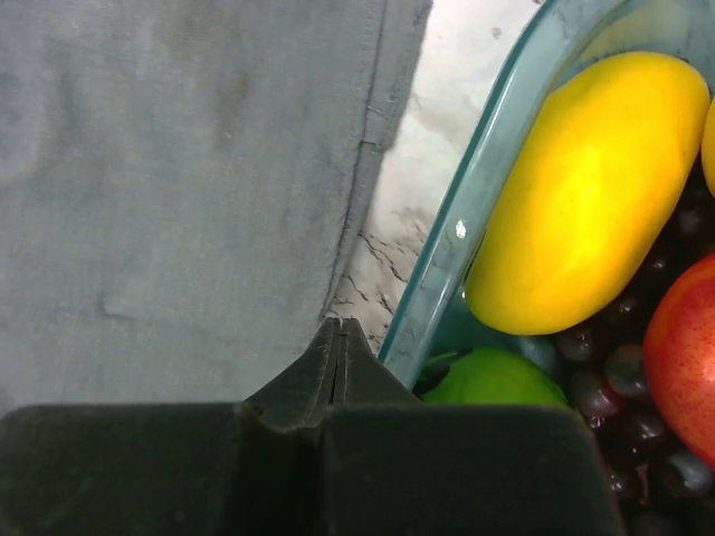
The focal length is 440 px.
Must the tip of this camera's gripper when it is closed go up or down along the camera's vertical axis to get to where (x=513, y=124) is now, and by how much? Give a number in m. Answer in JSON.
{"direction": "up", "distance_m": 0.061}

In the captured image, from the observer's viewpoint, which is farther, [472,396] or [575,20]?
[472,396]

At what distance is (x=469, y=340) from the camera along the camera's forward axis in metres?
0.19

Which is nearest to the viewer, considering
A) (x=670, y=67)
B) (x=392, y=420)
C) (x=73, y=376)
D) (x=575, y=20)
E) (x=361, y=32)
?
(x=392, y=420)

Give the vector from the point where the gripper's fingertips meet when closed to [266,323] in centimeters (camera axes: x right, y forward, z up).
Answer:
(-4.3, 7.8, -0.8)

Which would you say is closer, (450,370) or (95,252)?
(450,370)

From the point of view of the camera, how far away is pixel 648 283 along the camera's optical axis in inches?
6.44

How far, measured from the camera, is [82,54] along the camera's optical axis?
202 millimetres

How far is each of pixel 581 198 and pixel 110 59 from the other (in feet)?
0.69

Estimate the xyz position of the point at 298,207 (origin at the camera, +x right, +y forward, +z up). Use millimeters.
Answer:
(-30, 212, 30)

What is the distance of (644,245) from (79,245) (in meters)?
0.26

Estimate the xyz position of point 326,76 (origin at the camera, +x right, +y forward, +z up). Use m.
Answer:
(-0.015, 0.197, 0.088)

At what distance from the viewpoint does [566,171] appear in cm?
14.2

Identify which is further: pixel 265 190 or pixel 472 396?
pixel 265 190

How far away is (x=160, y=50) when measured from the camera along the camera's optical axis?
0.20 meters

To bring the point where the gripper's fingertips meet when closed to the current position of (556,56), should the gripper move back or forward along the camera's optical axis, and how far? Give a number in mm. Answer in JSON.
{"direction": "back", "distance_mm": 30}

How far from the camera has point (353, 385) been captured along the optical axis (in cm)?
8.8

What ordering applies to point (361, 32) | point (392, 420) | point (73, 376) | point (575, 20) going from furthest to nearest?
point (73, 376), point (361, 32), point (575, 20), point (392, 420)

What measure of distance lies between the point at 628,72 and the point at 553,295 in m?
0.08

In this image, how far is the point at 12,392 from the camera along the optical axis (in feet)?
0.81

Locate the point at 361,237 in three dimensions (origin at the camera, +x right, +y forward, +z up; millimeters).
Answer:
(0, 214, 16)

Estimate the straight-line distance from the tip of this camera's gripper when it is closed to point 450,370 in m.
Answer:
0.06

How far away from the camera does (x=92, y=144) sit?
21.3cm

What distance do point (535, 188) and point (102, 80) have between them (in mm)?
199

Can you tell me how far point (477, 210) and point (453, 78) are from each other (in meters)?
0.10

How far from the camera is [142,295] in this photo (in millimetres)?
229

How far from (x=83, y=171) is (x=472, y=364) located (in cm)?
20.7
